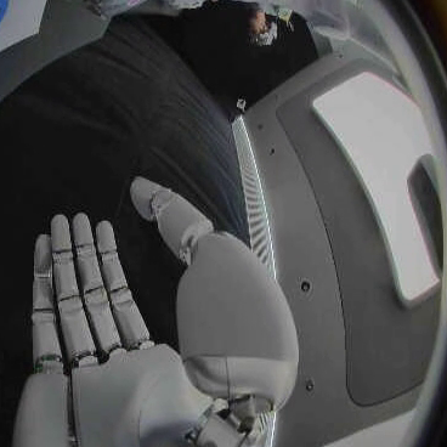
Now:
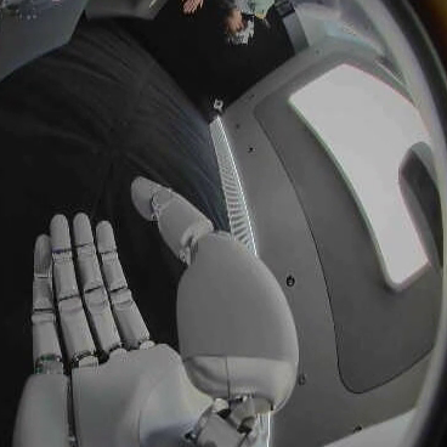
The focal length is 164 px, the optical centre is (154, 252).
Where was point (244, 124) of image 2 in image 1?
[267, 125]
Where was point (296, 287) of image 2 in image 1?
[311, 293]
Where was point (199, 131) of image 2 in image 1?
[222, 130]
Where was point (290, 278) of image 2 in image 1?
[306, 284]
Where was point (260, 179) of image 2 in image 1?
[280, 181]
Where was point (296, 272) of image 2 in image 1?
[312, 278]
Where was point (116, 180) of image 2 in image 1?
[142, 172]
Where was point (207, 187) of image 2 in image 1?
[227, 186]
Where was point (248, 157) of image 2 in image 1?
[269, 158]
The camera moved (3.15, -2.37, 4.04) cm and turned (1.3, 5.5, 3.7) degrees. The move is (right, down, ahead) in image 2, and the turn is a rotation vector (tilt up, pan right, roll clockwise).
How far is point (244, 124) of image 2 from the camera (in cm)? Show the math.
Match in image 1: (267, 125)
Lens distortion: too large to triangulate
Estimated depth ~ 183.4 cm
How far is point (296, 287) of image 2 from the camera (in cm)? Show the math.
Match in image 1: (311, 293)
Lens distortion: too large to triangulate
Estimated depth ~ 114.0 cm
